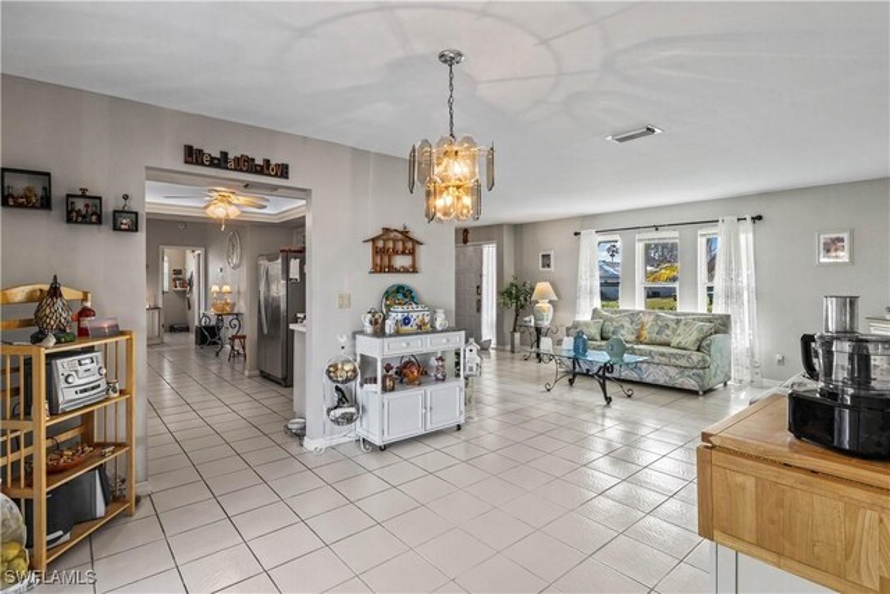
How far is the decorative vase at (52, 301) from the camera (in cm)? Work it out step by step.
Opposite edges: (54, 275), (54, 334)
Physical span ≈ 30.1 cm
Span in pixels = 334 - 275 = 59 px
Focal length ≈ 450 px
Distance from the camera = focal length · physical span / span in pixels = 450 · 30.1 / 59 = 229.6 cm
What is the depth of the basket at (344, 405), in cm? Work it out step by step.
Opposite edges: (338, 385), (338, 426)
Physical span ≈ 33.3 cm
Span in pixels = 426 - 385 = 41 px
Distance from the camera = focal length · physical span / span in pixels = 450 · 33.3 / 41 = 365.5 cm
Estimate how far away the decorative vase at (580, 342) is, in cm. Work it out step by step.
Opposite edges: (579, 330), (579, 358)
Physical span ≈ 33.9 cm
Span in pixels = 358 - 330 = 28 px
Distance from the camera = focal length · physical span / span in pixels = 450 · 33.9 / 28 = 544.8 cm
